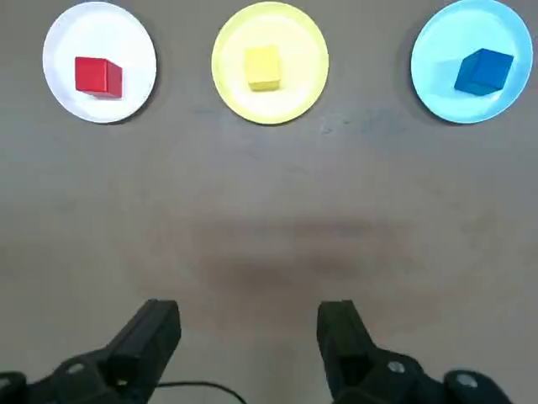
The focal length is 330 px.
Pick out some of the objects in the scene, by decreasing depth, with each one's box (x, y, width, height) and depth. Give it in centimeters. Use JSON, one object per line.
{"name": "white plate", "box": [43, 2, 113, 121], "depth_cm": 52.2}
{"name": "yellow plate", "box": [212, 2, 118, 123], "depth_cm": 52.0}
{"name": "light blue plate", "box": [411, 0, 122, 124], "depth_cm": 51.0}
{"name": "red cube", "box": [75, 56, 48, 42], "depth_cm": 48.7}
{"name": "yellow cube", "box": [245, 45, 36, 46], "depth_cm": 47.7}
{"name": "blue cube", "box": [454, 49, 60, 47], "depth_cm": 47.2}

